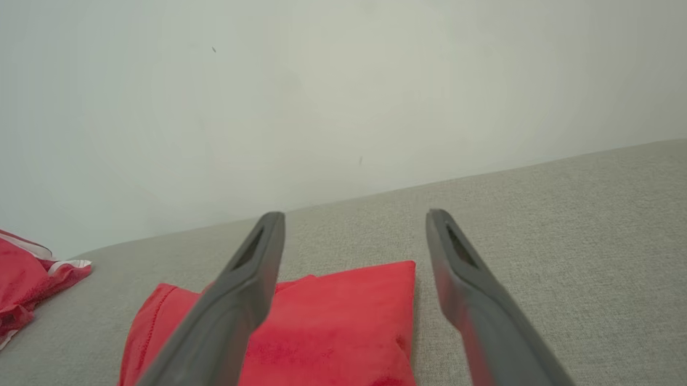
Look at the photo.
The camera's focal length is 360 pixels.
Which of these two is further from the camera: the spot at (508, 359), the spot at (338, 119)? spot at (338, 119)
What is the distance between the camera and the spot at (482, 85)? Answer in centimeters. 54.6
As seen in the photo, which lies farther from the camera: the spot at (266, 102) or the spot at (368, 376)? spot at (266, 102)
